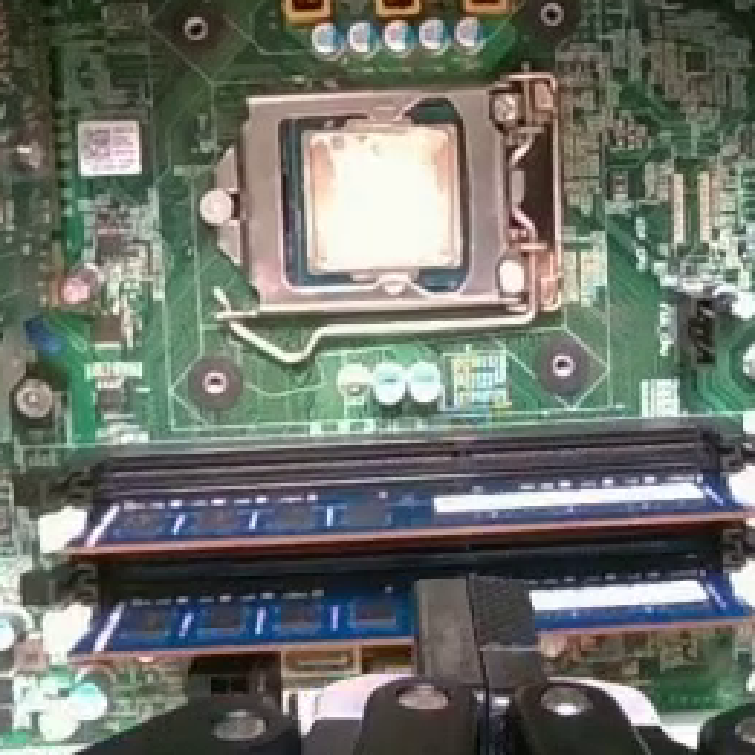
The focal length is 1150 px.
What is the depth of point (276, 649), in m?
0.224
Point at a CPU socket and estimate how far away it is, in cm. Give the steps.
Location: (394, 212)
Edges: (214, 235), (560, 206)
Size in pixels = √((560 − 214)² + (235 − 206)²) = 347 px
Real size ≈ 7.4 cm
Distance from the camera = focal length × real size / size in pixels = 1150 × 7.4 / 347 = 24.5 cm
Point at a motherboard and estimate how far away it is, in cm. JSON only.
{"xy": [209, 76], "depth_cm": 24.2}
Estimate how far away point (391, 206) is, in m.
0.240
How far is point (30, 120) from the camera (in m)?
0.223
